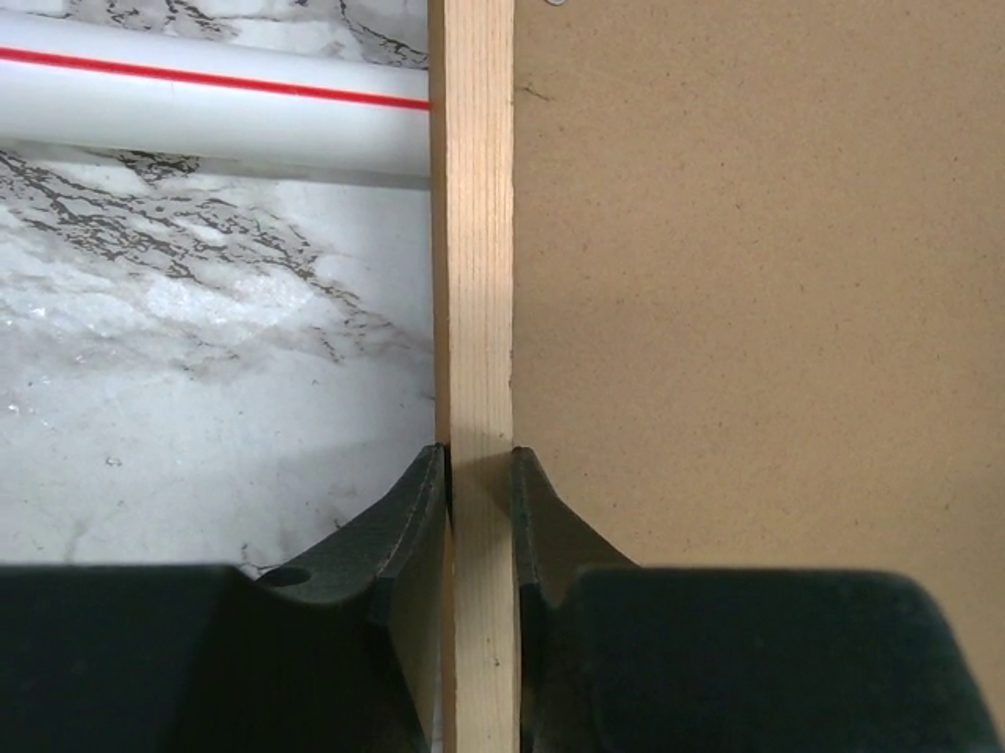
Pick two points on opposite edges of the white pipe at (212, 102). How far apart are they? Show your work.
True span ≈ 2.4 cm
Endpoints: (208, 156), (218, 45)
Span in pixels = √((218 - 208)² + (156 - 45)²) = 111 px
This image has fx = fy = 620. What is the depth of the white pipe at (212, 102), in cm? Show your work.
Depth = focal length · true span / span in pixels = 620 · 2.4 / 111 = 13.4 cm
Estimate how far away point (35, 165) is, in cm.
14.5
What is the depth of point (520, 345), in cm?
15.4
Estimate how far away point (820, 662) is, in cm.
3.1
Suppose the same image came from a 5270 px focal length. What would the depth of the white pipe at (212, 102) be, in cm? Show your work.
Depth = focal length · true span / span in pixels = 5270 · 2.4 / 111 = 113.9 cm
